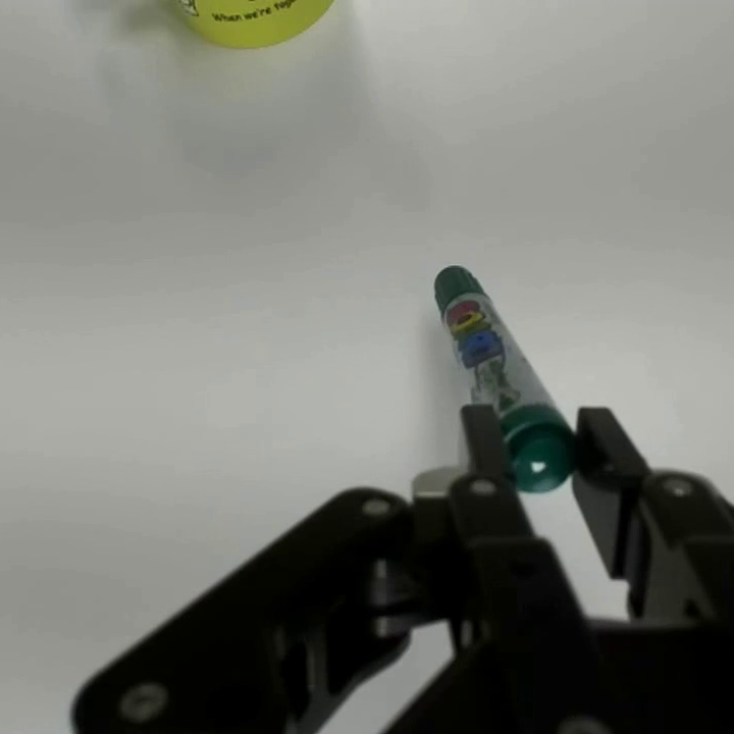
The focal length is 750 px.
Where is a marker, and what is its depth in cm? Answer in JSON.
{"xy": [504, 358], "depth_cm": 19.1}
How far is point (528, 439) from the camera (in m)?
0.161
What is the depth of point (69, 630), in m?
0.281
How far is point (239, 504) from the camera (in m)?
0.287
